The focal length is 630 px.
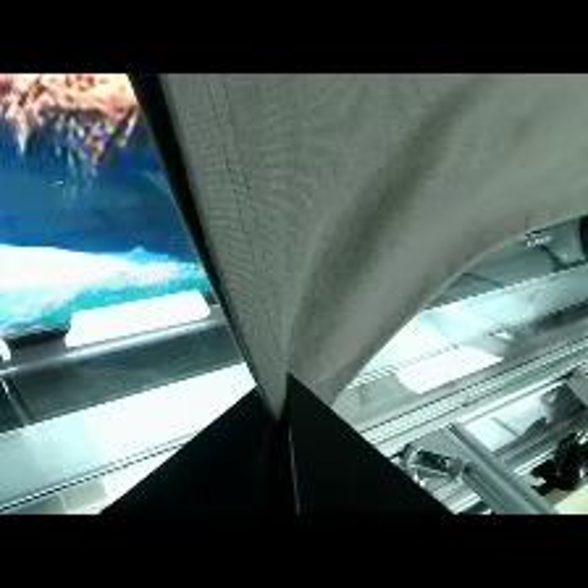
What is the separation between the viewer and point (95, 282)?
0.724ft

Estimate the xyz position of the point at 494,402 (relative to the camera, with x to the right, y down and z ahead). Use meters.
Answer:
(0.161, 0.072, 0.459)

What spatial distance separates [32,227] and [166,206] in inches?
1.79

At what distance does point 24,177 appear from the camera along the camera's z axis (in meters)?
0.18

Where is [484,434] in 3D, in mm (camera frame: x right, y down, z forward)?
(166, 103, 497)

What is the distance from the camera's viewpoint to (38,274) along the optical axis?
206 millimetres

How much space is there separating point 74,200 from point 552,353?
1.381 feet

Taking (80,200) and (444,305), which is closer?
(80,200)

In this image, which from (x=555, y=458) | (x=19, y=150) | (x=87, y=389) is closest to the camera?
(x=19, y=150)

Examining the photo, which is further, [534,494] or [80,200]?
[534,494]

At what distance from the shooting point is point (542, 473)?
63.1 cm

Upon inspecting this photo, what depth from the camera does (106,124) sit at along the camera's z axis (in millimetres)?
190

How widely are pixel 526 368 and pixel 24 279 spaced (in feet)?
1.30

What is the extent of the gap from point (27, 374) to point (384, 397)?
22.6 cm

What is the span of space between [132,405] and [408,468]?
0.717 feet

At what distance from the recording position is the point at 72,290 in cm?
21.7

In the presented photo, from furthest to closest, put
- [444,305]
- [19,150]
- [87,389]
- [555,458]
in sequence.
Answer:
1. [555,458]
2. [444,305]
3. [87,389]
4. [19,150]

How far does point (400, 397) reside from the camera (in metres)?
0.40

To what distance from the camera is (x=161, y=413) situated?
27.7 centimetres

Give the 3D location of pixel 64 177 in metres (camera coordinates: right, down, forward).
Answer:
(-0.064, -0.039, 0.192)

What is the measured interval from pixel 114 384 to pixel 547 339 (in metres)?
0.36

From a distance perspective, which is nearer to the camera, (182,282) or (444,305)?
(182,282)

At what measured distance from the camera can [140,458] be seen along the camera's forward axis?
0.29 m
